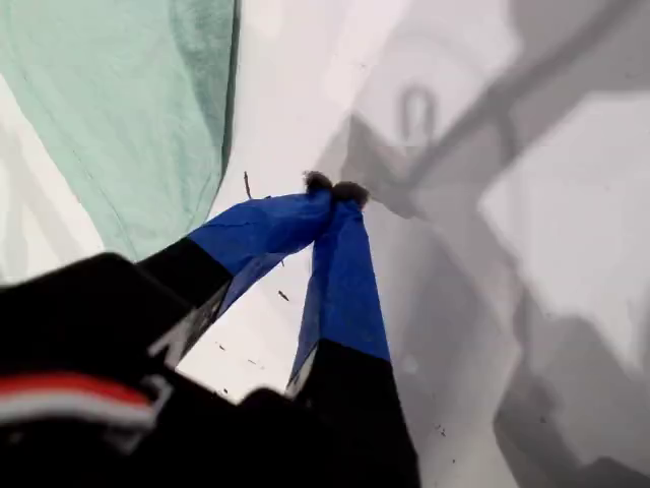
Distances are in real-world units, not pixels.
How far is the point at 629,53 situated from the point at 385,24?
6.4cm

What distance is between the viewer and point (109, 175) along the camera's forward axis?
26.3 cm

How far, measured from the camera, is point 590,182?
0.13 metres

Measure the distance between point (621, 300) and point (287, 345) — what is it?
13.7cm

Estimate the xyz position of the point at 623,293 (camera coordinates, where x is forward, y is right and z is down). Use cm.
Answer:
(14.0, 8.4, 1.4)

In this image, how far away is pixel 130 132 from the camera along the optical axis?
0.773 feet

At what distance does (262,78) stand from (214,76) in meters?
0.02

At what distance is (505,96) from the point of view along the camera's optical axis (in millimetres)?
137

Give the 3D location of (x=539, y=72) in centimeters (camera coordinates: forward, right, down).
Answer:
(13.0, 5.6, -4.4)

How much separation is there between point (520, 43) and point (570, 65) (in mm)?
14

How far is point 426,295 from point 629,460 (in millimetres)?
80

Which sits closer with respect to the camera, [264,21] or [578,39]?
[578,39]

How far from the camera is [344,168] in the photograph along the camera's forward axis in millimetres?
177

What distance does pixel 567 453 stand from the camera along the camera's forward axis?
16.9 cm

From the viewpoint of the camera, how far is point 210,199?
0.22 meters

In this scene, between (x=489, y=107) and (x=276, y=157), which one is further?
(x=276, y=157)

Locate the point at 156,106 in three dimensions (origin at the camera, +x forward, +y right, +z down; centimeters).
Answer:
(21.5, -7.1, -5.9)

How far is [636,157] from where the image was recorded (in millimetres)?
126

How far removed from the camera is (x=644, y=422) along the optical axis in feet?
0.49

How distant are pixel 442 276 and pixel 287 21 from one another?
0.10 m
